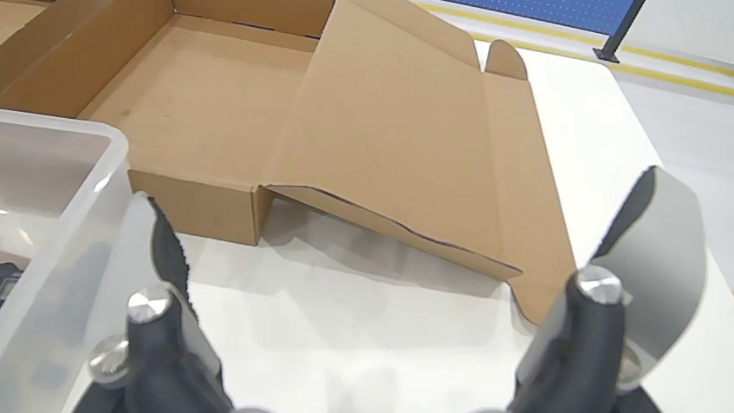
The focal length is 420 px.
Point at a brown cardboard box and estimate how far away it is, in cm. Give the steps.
Position in the image: (381, 123)
Edges: (52, 50), (552, 177)
Span in the image = √((552 - 52)² + (177 - 50)²) = 516 px
True span ≈ 47.9 cm
Distance = focal length · true span / span in the image = 420 · 47.9 / 516 = 39.0 cm
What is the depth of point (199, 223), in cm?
30.7
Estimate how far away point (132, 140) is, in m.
0.369
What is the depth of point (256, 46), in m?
0.501
